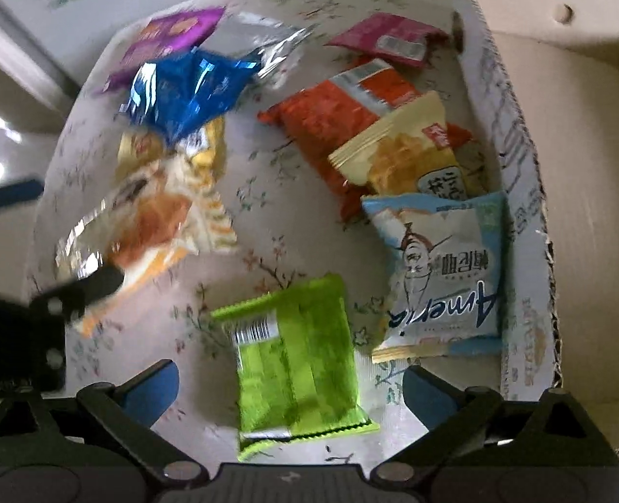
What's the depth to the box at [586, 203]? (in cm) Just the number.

17.1

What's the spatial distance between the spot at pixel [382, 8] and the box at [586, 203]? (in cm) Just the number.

24.2

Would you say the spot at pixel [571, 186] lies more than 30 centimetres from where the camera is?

nope

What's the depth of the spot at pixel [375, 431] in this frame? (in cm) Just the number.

16.3

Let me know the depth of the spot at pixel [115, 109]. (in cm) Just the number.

28.1

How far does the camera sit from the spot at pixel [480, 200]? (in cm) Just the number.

15.6

